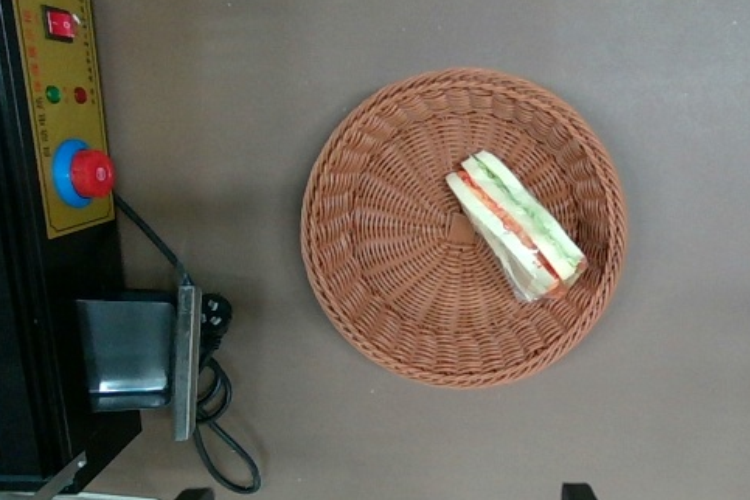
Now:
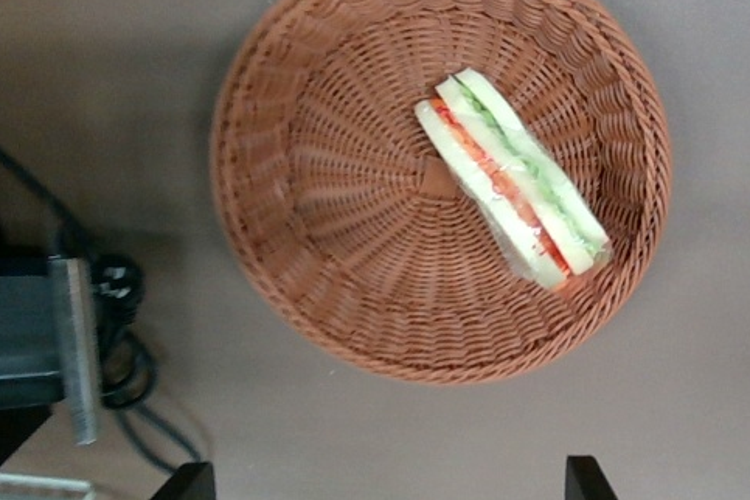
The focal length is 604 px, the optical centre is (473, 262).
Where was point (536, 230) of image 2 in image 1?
[534, 251]
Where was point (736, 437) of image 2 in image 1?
[699, 441]
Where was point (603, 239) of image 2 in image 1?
[580, 256]
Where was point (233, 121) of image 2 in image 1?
[320, 187]
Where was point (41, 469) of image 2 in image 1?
[118, 489]
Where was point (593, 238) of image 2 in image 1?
[574, 255]
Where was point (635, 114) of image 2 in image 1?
[599, 178]
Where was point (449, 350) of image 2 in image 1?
[469, 361]
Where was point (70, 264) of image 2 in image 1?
[192, 290]
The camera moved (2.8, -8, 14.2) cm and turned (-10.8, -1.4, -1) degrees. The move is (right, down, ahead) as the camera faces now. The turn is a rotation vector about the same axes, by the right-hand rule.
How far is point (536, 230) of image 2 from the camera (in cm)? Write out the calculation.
In image 1: (534, 251)
Lens distortion: small
Corrected for the turn = (534, 251) rotated by (10.8, 1.4, 1) degrees = (552, 136)
Parallax in y = 136 − 230 = -94 px
Pixels from centre = 136 − 262 = -126 px
Depth = (focal length × move down − pixels from centre × move ahead) ÷ parallax = (604 × (-8) − (-126) × 14.2) ÷ (-94) = (-4832 − (-1789.2)) ÷ (-94) = -3042.8 ÷ (-94) = 32.4 cm
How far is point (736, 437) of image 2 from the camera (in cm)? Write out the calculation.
In image 1: (699, 441)
Lens distortion: small
Corrected for the turn = (699, 441) rotated by (10.8, 1.4, 1) degrees = (705, 327)
Parallax in y = 327 − 437 = -110 px
Pixels from centre = 327 − 262 = 65 px
Depth = (focal length × move down − pixels from centre × move ahead) ÷ parallax = (604 × (-8) − 65 × 14.2) ÷ (-110) = (-4832 − 923) ÷ (-110) = -5755 ÷ (-110) = 52.3 cm
